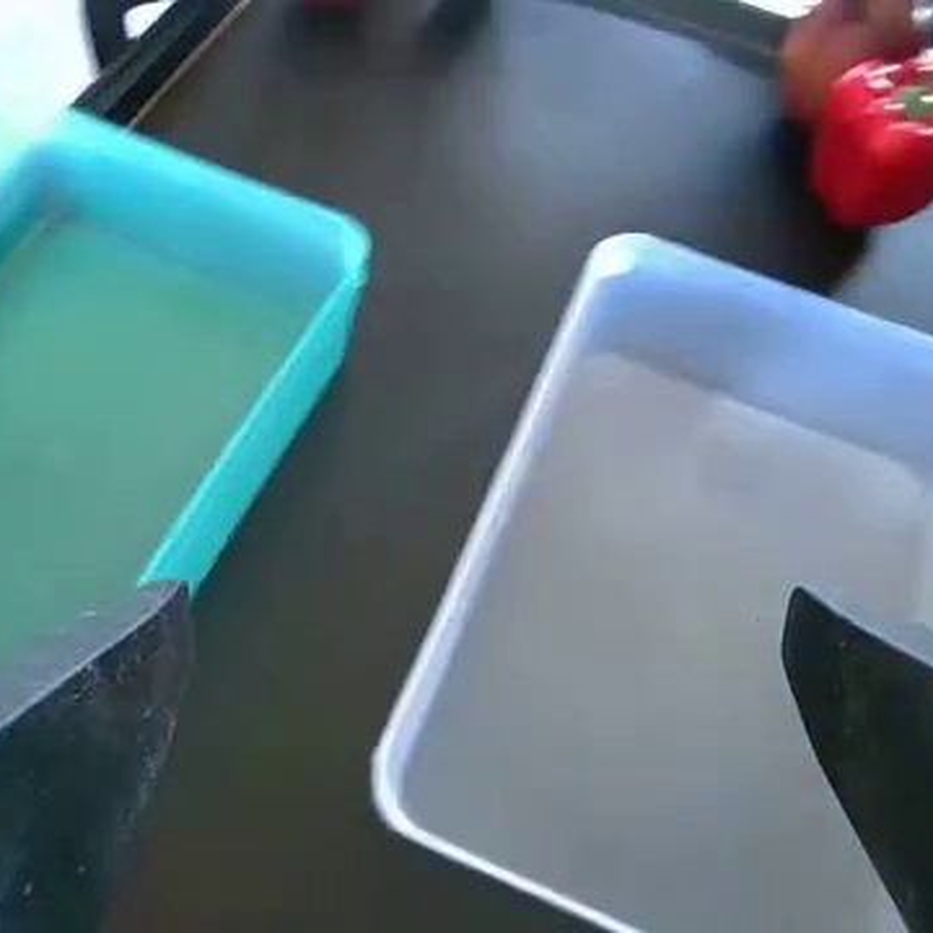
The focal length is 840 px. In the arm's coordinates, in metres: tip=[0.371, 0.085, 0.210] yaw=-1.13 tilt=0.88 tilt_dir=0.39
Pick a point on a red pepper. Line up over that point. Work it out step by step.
Red pepper: pixel (908, 125)
Where the gripper would land: (388, 836)
Gap right in the image ≈ 0.241 m
Gap up in the image ≈ 0.304 m
Image right, in the arm's axes = (cos(yaw), sin(yaw)) = (cos(-1.13), sin(-1.13)) = (0.427, -0.904)
Image up, in the arm's axes = (-sin(yaw), cos(yaw)) = (0.904, 0.427)
Move = gap right · image right + gap up · image up = 0.241 · (0.427, -0.904) + 0.304 · (0.904, 0.427) = (0.378, -0.088) m
Target = tip + move = (0.371, 0.085) + (0.378, -0.088) = (0.749, -0.003) m
Distance to move = √(0.378² + (-0.088)²) = 0.388 m
Already lined up (within 0.02 m)? 0.388 ≥ 0.02, so no
